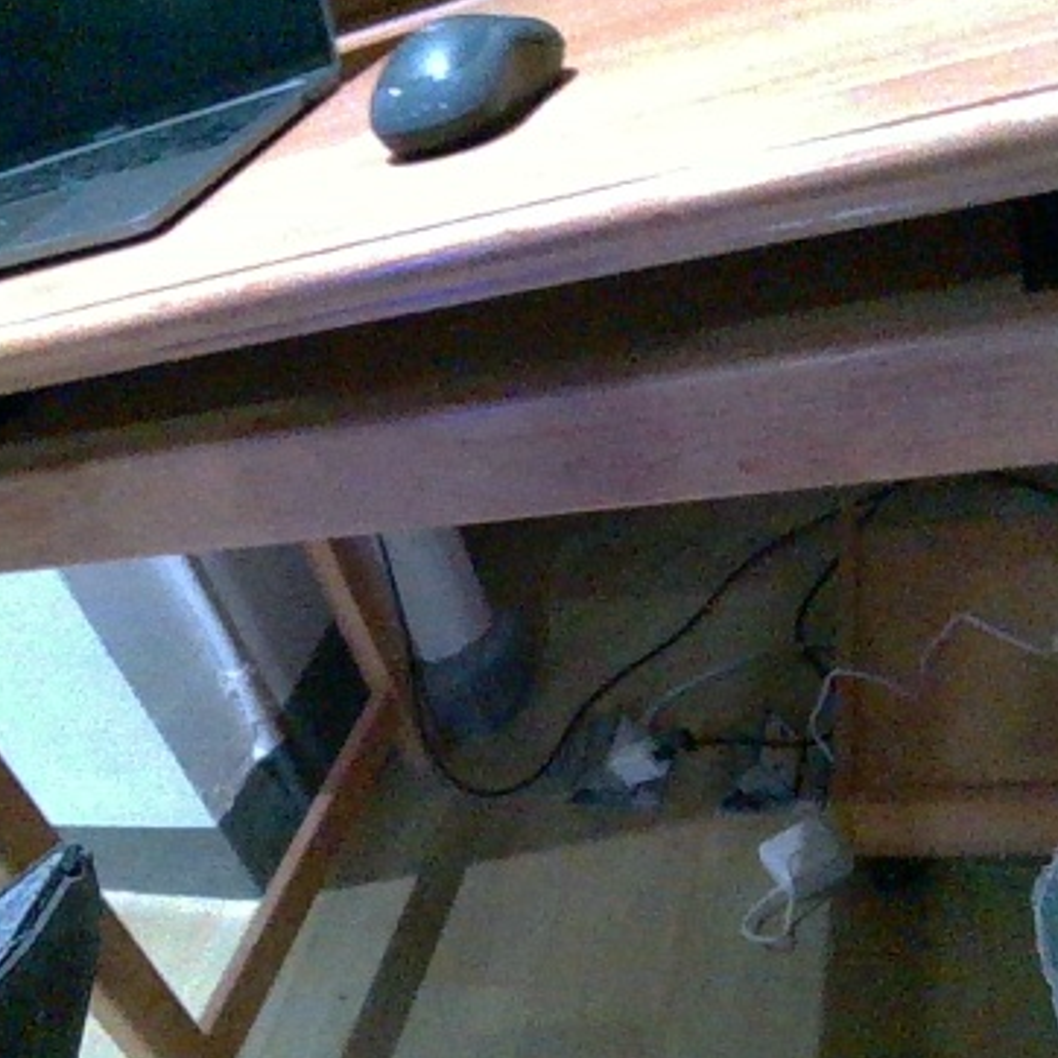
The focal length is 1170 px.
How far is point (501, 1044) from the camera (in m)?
1.022
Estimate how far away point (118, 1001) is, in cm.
86.3
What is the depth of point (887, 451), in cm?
34.7
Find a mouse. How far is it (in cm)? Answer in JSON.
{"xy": [463, 77], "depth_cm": 40.7}
